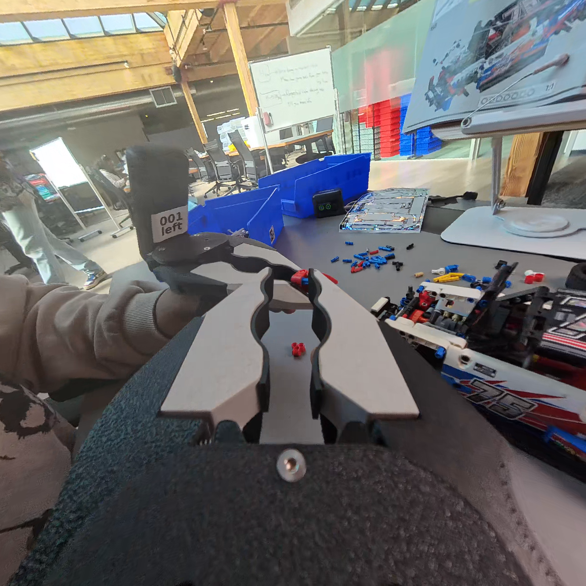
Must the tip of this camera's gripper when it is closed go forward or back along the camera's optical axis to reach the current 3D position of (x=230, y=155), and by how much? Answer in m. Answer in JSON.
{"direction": "forward", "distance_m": 4.433}

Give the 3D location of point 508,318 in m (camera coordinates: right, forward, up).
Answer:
(0.179, 0.205, -0.021)

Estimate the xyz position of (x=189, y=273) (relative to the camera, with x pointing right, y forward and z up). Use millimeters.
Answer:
(-81, 193, 15)

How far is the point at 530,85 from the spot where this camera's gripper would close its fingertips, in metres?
0.387

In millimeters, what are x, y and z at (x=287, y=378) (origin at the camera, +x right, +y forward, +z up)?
(-6, 258, -89)

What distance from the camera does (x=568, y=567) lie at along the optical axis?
12.4cm

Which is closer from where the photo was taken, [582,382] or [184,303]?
[582,382]

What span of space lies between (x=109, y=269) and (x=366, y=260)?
3341 mm

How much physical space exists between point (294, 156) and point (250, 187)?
37.25 inches

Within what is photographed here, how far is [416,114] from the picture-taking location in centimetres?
41.3

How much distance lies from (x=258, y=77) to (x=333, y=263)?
3.004m

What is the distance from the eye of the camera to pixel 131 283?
0.295 meters

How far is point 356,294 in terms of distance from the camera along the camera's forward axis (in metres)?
0.348

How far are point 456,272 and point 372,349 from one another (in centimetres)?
32.8

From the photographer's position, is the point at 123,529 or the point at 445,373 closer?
the point at 123,529

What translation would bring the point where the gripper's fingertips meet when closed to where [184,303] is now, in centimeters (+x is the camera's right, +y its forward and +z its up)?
(-10.5, 8.7, -2.5)

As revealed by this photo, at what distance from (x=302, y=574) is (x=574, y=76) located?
0.454 m

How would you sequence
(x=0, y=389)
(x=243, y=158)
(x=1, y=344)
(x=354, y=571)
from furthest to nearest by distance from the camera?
(x=243, y=158), (x=1, y=344), (x=0, y=389), (x=354, y=571)

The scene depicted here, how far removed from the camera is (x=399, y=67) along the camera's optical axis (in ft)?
12.863

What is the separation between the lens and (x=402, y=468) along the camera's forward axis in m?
0.049

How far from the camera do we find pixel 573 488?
0.479 feet

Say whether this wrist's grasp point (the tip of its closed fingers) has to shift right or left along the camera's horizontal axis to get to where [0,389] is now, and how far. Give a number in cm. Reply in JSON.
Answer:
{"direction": "left", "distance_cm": 25.3}

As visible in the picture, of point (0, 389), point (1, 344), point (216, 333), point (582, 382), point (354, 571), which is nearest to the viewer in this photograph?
point (354, 571)

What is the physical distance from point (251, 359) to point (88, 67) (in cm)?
776.4

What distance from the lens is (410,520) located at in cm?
4.3

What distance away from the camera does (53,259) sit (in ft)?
7.542

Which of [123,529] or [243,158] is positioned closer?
[123,529]
